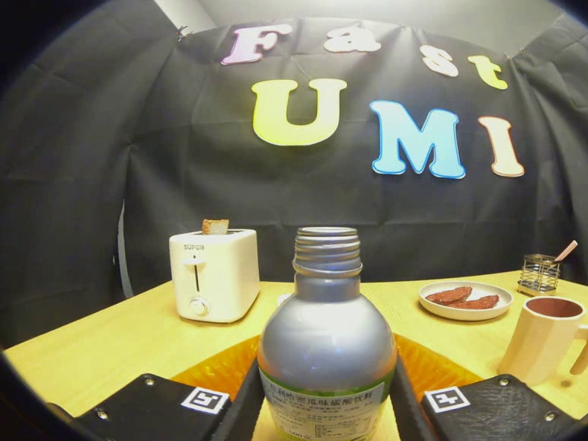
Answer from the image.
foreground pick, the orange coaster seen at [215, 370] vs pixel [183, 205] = The orange coaster seen at [215, 370].
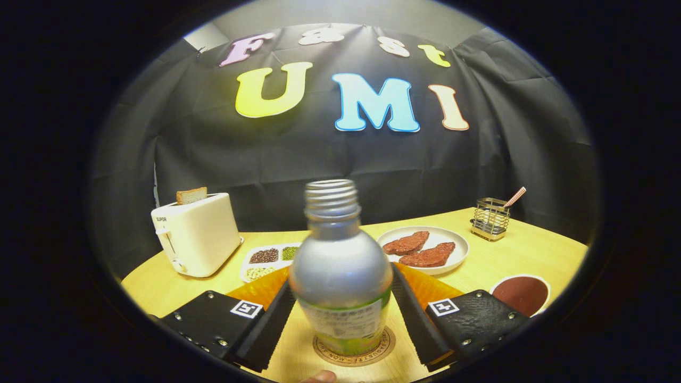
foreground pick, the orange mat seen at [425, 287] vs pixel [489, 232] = The orange mat seen at [425, 287].
